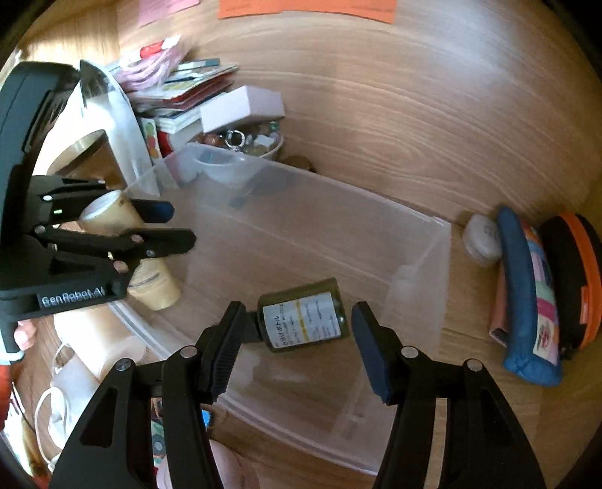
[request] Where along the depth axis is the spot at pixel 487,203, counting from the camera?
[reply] 0.220 metres
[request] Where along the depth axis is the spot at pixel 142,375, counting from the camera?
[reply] 0.061 metres
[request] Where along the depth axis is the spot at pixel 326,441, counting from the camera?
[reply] 0.123 metres
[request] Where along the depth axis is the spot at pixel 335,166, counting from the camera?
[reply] 0.281 metres
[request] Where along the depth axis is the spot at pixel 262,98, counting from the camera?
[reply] 0.206 metres
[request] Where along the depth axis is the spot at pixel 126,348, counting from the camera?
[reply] 0.147 metres
